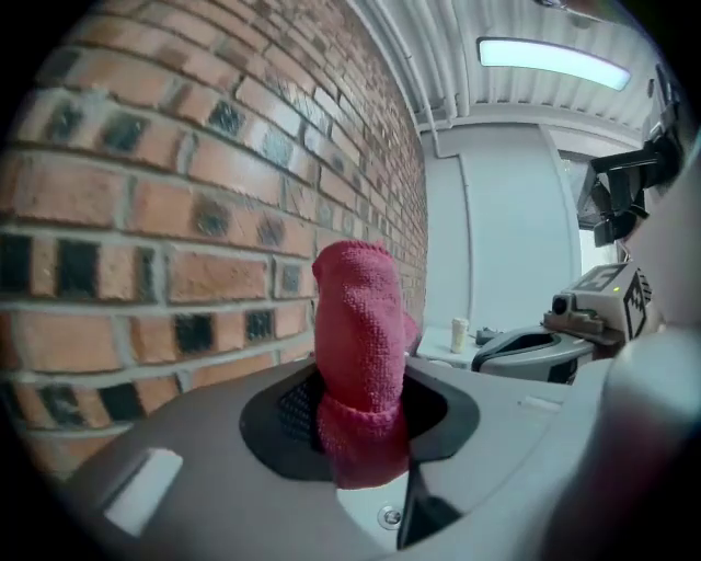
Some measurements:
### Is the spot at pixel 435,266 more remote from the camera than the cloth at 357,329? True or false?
true

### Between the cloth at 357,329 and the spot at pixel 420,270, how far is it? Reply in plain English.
~113.1 cm

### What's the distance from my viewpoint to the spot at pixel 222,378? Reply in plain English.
The depth is 14.8 cm.

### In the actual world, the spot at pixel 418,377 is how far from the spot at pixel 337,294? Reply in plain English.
That's roughly 5.7 cm.

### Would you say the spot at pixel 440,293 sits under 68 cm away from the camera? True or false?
false

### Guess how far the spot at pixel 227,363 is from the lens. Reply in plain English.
The depth is 15.5 cm.

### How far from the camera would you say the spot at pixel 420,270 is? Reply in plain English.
Its depth is about 109.7 cm.

